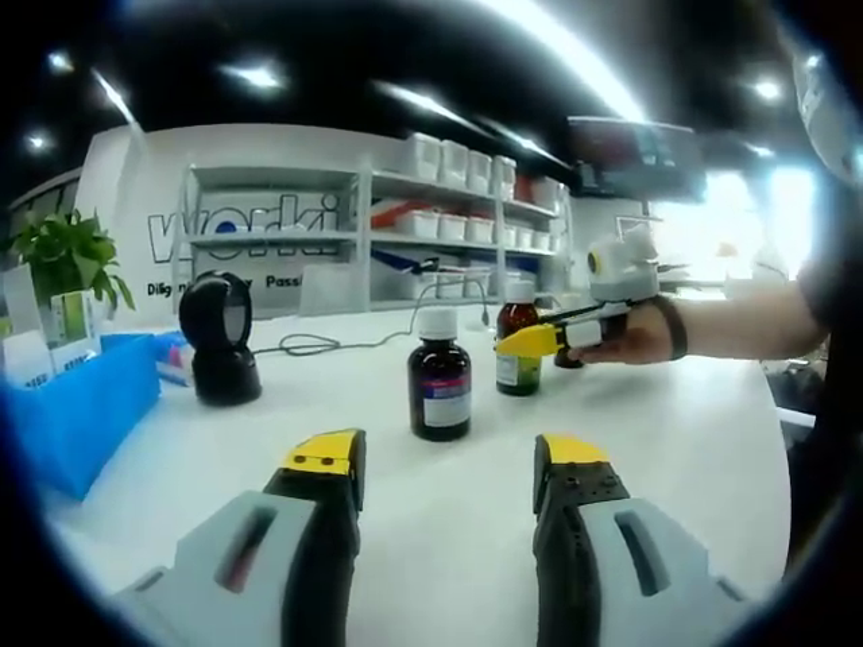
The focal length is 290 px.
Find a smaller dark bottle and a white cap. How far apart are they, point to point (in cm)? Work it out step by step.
Smaller dark bottle: at (438, 364), depth ≈ 21.4 cm
White cap: at (438, 322), depth ≈ 22.1 cm
Gap across the image ≈ 3.1 cm
Depth gap = 22.1 - 21.4 = 0.7 cm
Distance = √(gap across the image² + depth gap²) = √(3.1² + 0.7²) = 3.2 cm
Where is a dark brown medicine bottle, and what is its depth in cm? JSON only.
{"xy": [517, 371], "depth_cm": 29.2}
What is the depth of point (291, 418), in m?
0.244
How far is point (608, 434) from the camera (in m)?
0.200
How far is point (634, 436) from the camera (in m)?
0.188
